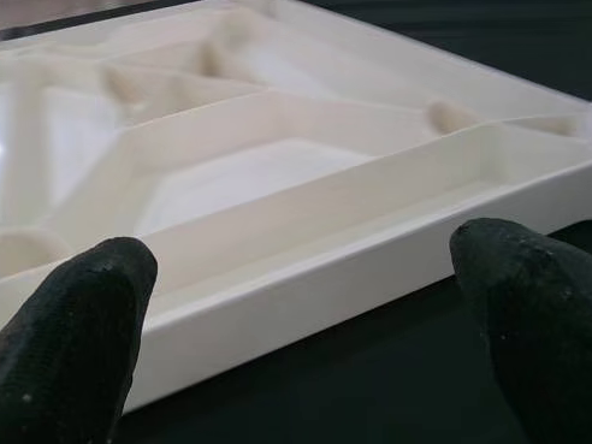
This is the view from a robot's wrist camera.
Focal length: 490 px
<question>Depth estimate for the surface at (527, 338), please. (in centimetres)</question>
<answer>8 centimetres.</answer>
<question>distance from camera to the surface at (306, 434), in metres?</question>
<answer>0.15 metres.</answer>
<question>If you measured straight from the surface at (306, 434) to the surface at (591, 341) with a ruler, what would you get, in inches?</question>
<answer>4 inches.</answer>
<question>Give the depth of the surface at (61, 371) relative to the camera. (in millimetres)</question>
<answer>63 millimetres.</answer>
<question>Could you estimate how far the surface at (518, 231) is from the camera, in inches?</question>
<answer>3 inches.</answer>
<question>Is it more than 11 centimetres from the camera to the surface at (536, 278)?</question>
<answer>No.</answer>
